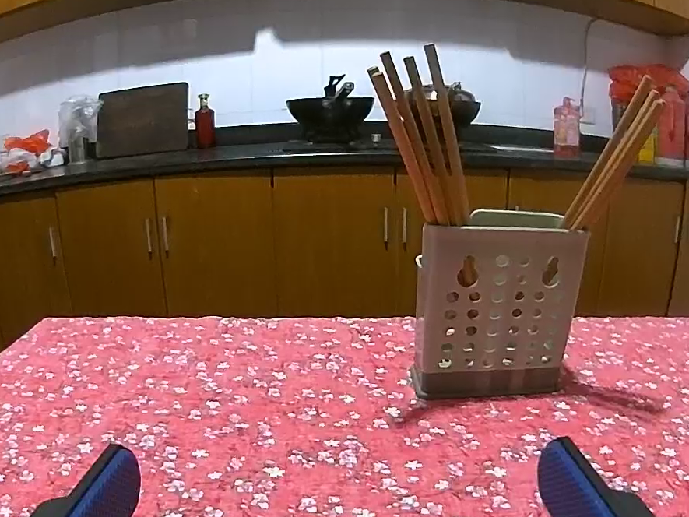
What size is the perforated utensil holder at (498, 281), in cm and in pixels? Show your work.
Physical size ≈ 15.3 cm
Edge pixels: (495, 395), (504, 211)
Apparent size = √((504 − 495)² + (395 − 211)²) = 184 px
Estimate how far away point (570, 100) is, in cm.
180.7
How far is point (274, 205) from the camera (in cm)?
143.7
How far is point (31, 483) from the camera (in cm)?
26.2
